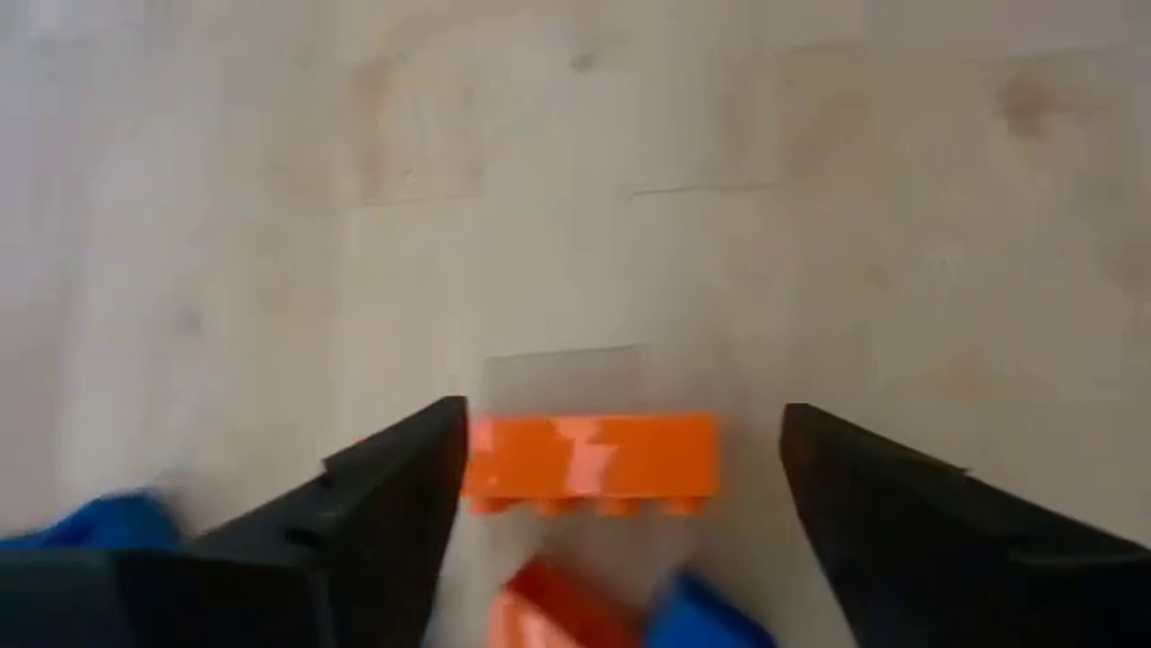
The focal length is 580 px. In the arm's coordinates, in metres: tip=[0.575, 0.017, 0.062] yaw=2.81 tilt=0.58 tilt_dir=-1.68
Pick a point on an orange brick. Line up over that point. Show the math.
Orange brick: at (590, 456)
Where the gripper would land: (641, 436)
Error right in the picture: about -0.012 m
Error up in the picture: about -0.005 m
Picture right, in the arm's axes = (cos(yaw), sin(yaw)) = (cos(2.81), sin(2.81)) = (-0.946, 0.326)
Picture up, in the arm's axes = (-sin(yaw), cos(yaw)) = (-0.326, -0.946)
Move = error right * picture right + error up * picture up = -0.012 * (-0.946, 0.326) + (-0.005) * (-0.326, -0.946) = (0.013, 0.001) m
Target = tip + move = (0.575, 0.017) + (0.013, 0.001) = (0.588, 0.018) m
Distance to move = sqrt(0.013^2 + 0.001^2) = 0.013 m
Lined up already (within 0.02 m)? 0.013 < 0.02, so yes
